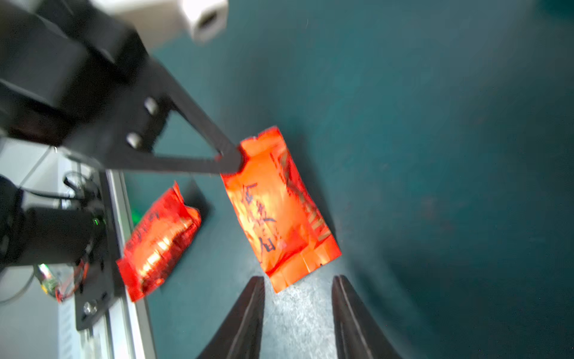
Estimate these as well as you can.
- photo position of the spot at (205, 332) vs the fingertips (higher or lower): lower
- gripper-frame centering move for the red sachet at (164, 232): left by 12 centimetres; down by 4 centimetres
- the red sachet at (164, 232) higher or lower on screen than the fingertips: higher
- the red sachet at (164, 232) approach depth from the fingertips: 9 centimetres
